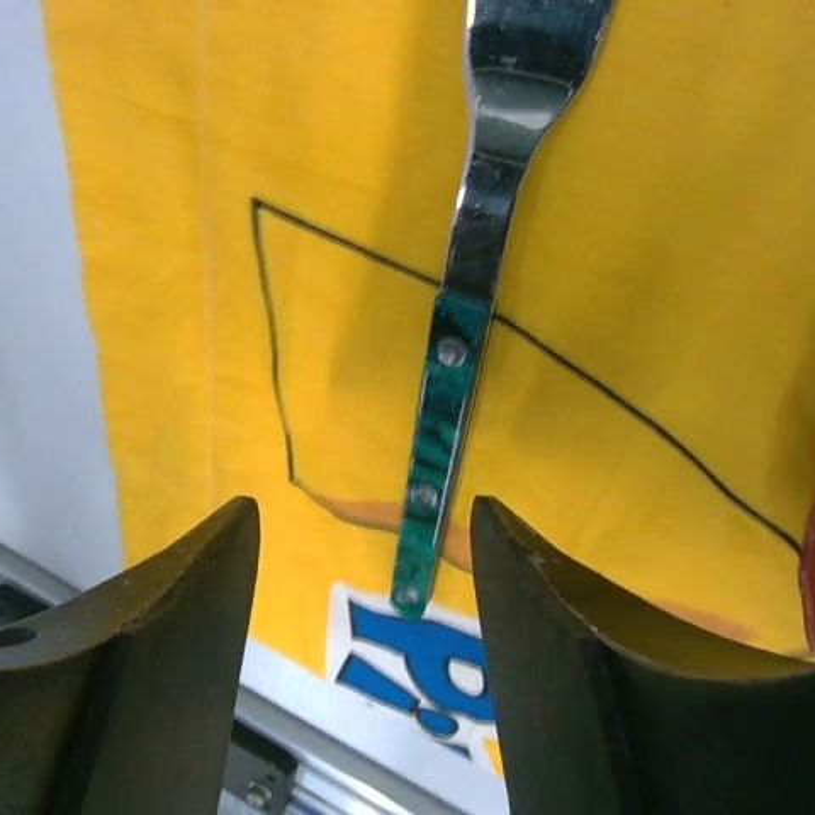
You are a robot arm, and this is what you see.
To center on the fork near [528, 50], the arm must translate right.
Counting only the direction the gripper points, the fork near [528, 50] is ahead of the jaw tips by 36 millimetres.
